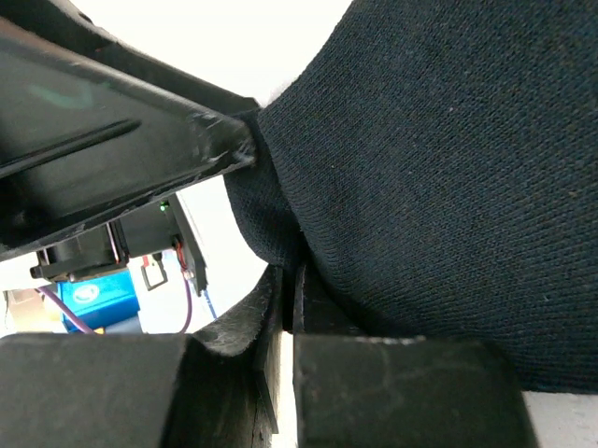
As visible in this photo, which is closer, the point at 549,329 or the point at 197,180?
the point at 549,329

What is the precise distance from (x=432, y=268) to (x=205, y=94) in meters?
0.109

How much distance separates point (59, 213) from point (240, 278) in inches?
6.36

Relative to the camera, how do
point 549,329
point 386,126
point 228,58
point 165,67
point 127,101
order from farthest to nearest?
point 228,58 → point 165,67 → point 127,101 → point 386,126 → point 549,329

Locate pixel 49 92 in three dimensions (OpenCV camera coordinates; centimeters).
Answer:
(-7.2, -3.6, 10.2)

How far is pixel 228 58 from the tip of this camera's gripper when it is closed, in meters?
0.102

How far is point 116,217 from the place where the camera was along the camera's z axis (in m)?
0.115

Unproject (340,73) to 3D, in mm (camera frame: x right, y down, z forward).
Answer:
(8, -36, 88)

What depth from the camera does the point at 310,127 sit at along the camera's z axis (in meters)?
0.100

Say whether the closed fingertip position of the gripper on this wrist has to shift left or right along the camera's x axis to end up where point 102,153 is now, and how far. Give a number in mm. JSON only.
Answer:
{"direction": "left", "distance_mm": 57}

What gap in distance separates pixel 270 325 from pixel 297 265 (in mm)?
47

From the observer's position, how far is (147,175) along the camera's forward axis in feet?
0.376

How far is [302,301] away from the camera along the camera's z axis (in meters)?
0.097

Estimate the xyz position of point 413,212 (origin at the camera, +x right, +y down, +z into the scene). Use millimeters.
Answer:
(24, -2, 82)

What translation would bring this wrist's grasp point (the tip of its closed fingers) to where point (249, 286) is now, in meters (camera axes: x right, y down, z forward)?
(-0.034, 0.025, 0.103)

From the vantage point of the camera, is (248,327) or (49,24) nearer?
(248,327)

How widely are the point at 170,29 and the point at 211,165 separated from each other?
0.191 metres

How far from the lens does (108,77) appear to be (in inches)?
4.04

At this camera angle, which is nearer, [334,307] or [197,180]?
[334,307]

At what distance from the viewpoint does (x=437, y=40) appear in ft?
0.217

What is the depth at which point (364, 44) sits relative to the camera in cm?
8.1

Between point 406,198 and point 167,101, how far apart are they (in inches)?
2.93

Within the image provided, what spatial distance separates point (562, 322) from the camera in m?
0.060

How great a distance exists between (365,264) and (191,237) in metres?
0.335

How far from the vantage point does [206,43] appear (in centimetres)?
19.2

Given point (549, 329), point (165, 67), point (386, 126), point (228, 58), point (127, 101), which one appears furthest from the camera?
point (228, 58)

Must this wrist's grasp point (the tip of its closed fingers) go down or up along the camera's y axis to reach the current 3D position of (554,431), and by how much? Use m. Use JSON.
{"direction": "down", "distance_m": 0.022}
